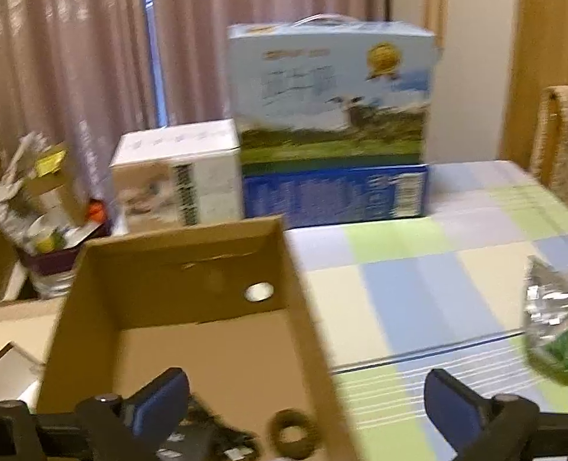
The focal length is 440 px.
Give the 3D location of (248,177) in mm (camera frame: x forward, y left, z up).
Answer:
(622, 51, 75)

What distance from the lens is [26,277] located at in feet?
3.764

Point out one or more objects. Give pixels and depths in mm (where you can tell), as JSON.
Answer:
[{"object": "black cable", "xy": [232, 440]}, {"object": "brown ring", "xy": [291, 432]}, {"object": "open cardboard box", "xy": [309, 331]}, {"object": "milk carton case", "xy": [333, 111], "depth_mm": 585}, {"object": "blue box", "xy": [335, 192], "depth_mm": 647}]

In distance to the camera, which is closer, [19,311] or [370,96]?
[370,96]

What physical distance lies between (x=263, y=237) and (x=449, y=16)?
0.910m

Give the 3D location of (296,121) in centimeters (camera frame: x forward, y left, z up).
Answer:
(58.7, -1.6, 14.8)

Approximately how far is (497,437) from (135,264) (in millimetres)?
429

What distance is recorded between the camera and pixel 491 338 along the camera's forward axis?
0.464 m

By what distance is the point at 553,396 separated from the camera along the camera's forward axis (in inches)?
15.07

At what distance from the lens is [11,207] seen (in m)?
1.013

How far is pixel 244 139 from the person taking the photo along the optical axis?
0.592 meters

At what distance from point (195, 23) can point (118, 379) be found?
133.9 cm

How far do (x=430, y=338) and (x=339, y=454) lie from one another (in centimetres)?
22.9

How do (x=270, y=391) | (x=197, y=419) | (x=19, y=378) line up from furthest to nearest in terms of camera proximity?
(x=19, y=378), (x=270, y=391), (x=197, y=419)

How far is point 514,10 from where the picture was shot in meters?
0.723

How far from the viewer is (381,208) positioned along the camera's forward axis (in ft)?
2.201

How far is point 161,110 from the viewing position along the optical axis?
5.093ft

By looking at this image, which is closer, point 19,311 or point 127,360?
point 127,360
